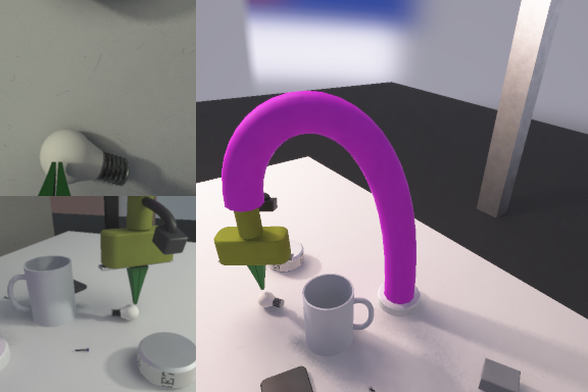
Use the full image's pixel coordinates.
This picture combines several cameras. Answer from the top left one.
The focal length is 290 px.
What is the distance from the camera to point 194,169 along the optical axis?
0.20m

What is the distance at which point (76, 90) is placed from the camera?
0.567 feet

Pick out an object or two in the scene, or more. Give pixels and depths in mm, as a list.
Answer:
- bulb (82, 159): 158 mm

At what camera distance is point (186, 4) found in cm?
16.4

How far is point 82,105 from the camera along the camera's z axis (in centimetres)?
17.7

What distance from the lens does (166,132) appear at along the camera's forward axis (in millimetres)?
192

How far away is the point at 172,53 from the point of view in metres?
0.17

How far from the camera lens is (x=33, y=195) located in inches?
7.69

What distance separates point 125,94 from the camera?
17.8cm
